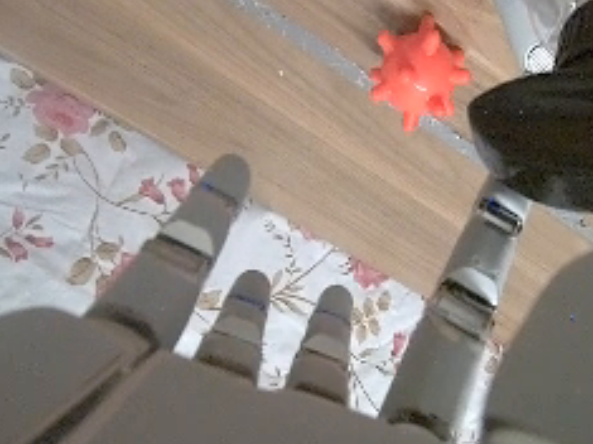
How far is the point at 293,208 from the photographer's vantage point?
649 mm

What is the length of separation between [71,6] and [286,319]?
13.80 inches

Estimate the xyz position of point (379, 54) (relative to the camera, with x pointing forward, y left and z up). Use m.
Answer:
(0.414, -0.064, 0.112)

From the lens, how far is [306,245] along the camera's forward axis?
68.2cm

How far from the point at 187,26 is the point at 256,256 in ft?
0.860

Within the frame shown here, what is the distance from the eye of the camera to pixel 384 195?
557 millimetres

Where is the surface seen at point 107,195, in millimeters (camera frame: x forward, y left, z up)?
(624, 193, 23)

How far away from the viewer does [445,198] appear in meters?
0.520

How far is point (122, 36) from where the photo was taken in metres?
0.517

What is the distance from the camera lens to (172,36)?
489 millimetres

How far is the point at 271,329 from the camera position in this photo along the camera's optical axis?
2.101 ft

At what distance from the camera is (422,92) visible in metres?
0.358

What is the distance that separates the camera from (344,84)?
454 mm

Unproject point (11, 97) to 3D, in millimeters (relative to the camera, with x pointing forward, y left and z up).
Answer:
(623, 282, 114)
